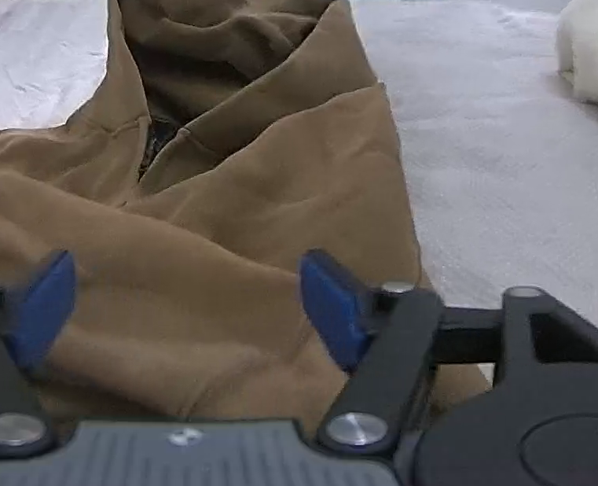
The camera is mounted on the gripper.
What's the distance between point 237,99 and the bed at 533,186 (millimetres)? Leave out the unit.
251
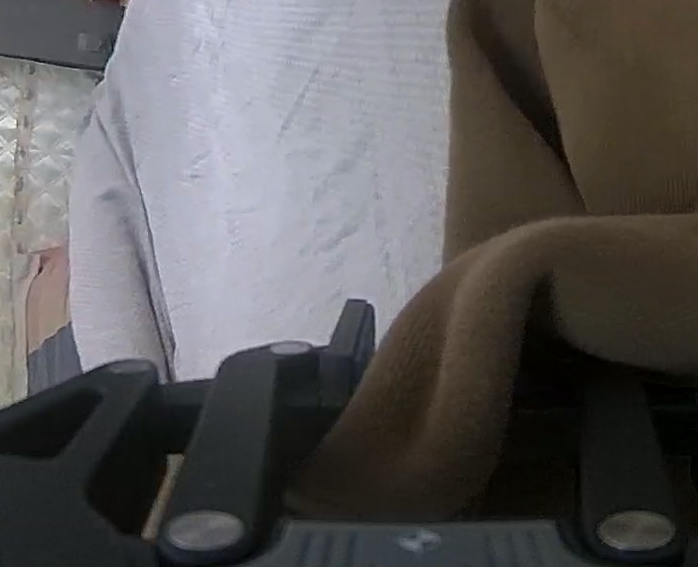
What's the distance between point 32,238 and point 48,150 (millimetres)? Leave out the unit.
171
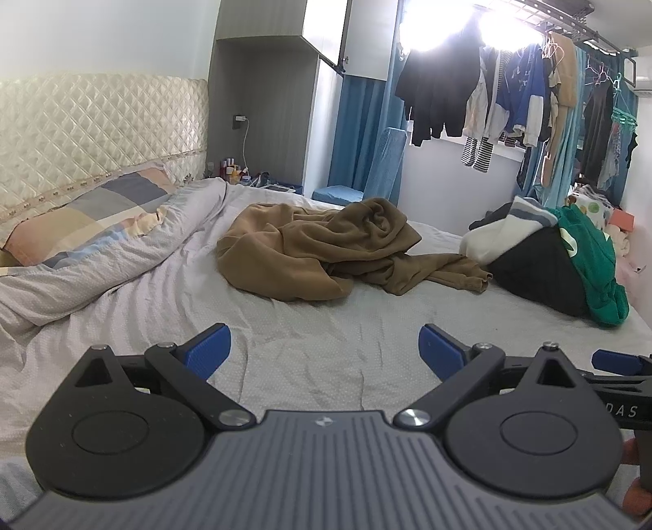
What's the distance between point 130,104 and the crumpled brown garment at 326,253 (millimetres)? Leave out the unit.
997
